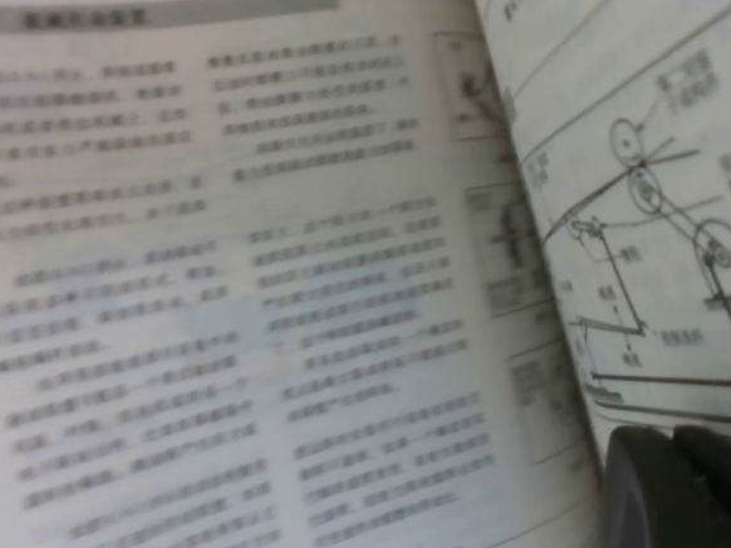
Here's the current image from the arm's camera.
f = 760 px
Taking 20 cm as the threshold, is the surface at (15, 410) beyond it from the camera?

no

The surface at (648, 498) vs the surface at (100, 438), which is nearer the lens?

the surface at (648, 498)

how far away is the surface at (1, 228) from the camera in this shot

approximately 14.7 cm

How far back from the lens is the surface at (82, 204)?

approximately 14.9 cm

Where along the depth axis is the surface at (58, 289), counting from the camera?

approximately 14.6 cm

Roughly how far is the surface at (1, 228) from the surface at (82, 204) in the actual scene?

approximately 1.5 cm

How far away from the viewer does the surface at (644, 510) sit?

approximately 8.7 cm

